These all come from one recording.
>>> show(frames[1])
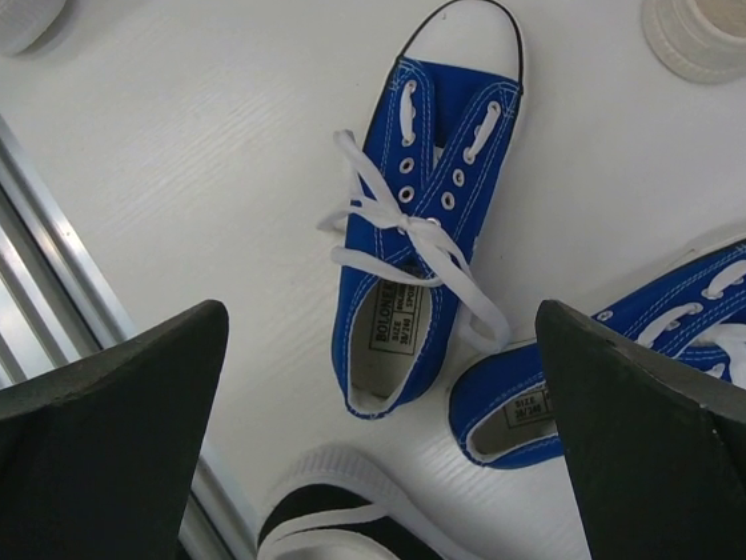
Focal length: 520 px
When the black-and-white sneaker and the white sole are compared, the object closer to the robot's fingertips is the black-and-white sneaker.
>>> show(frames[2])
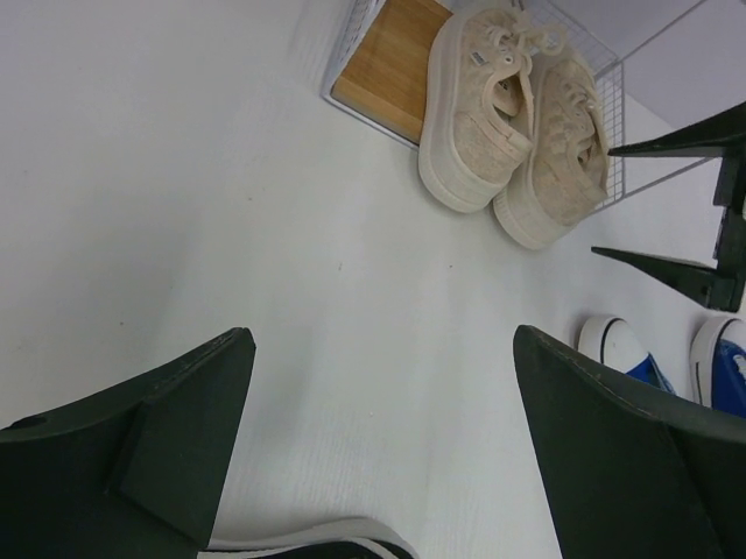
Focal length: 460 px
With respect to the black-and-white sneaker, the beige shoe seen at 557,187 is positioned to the right in the frame.
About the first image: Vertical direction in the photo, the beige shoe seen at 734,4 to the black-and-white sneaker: down.
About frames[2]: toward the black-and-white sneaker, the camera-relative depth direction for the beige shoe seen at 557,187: closer
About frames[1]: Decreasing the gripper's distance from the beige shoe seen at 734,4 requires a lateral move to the right.
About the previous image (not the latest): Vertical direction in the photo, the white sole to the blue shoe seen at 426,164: up.
